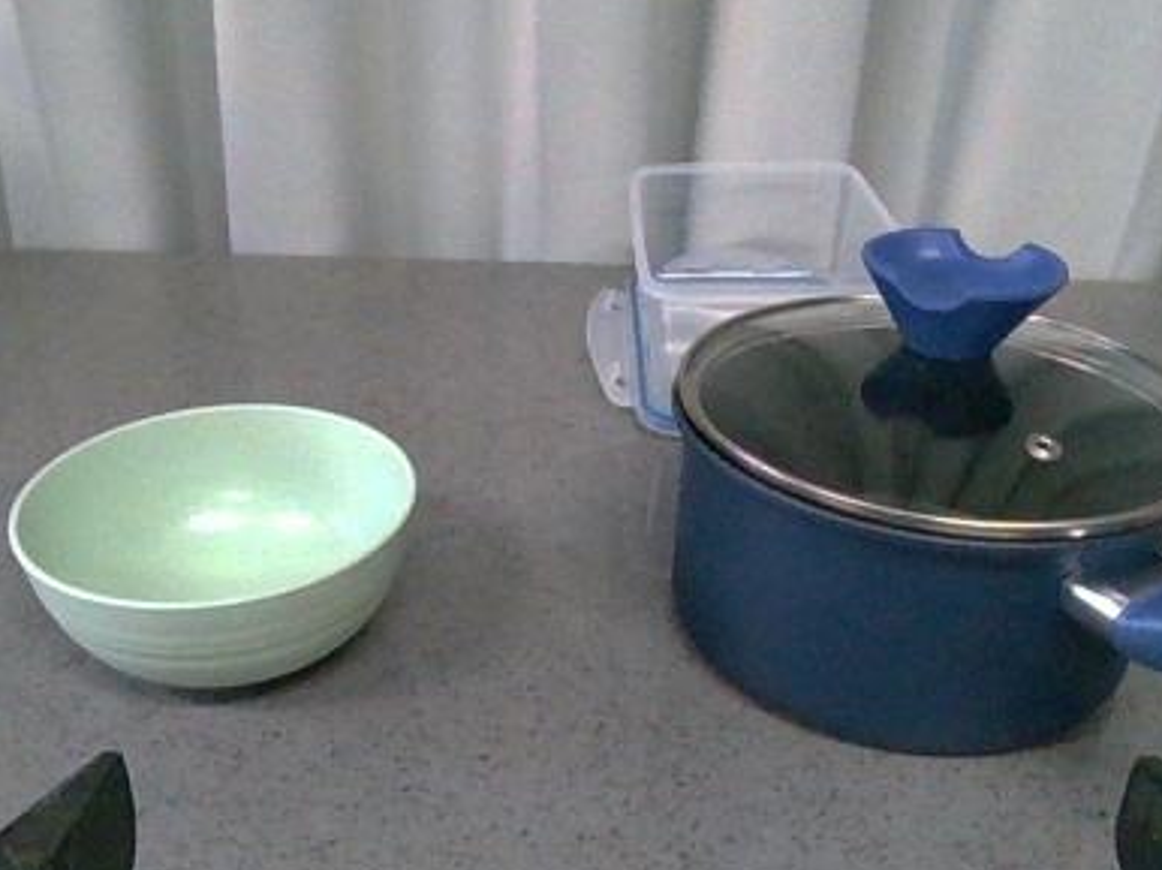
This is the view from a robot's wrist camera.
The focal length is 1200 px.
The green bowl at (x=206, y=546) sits 18 in from the camera.
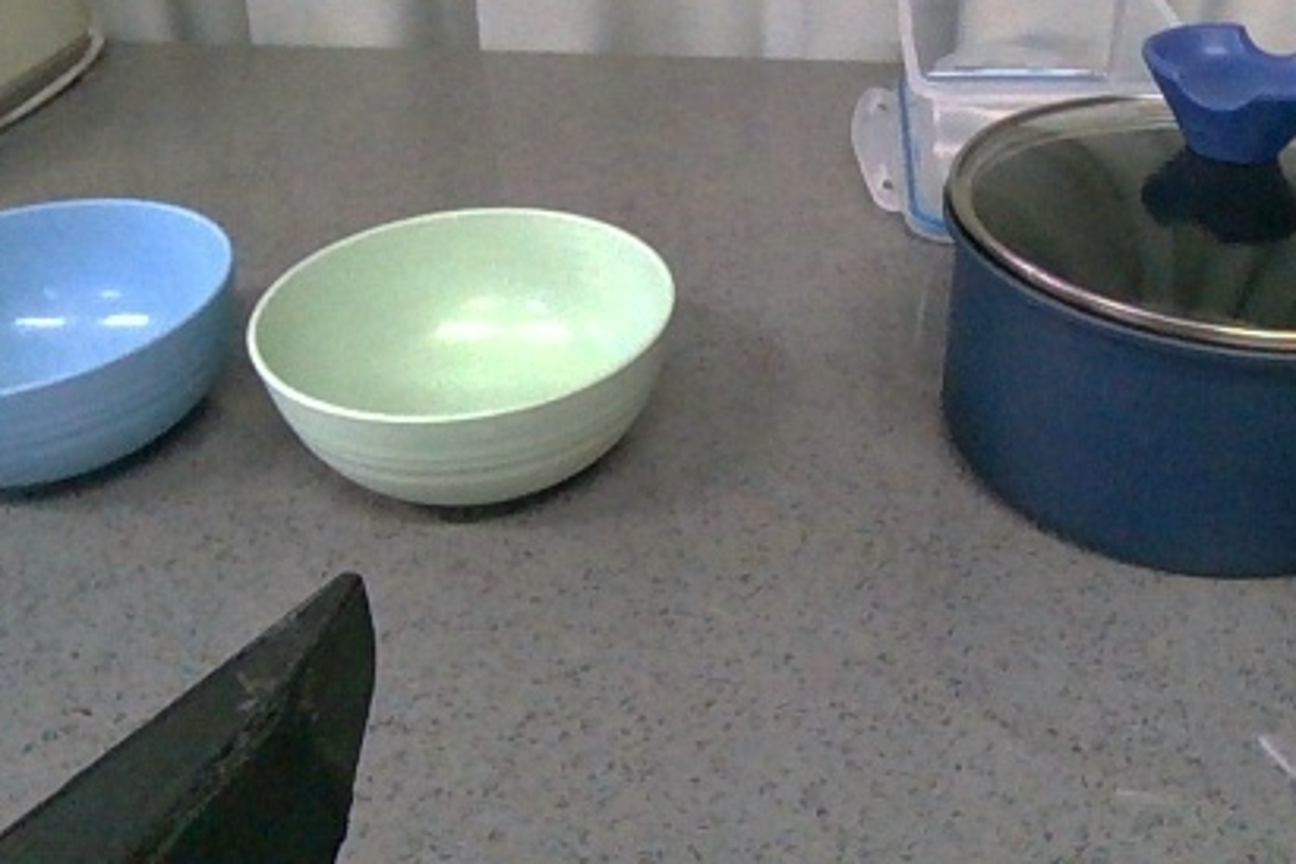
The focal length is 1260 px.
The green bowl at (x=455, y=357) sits 18 in from the camera.
